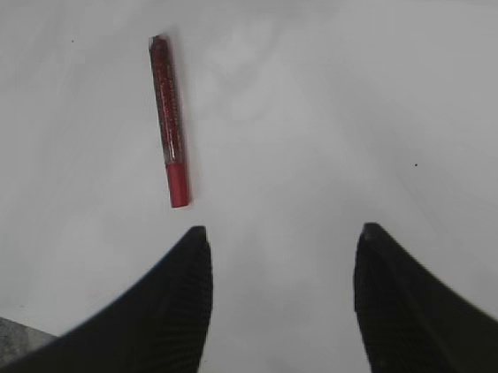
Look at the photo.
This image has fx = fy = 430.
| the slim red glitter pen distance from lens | 32.2 centimeters. |
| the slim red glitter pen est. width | 1.5 centimeters. |
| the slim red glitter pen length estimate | 12.7 centimeters. |
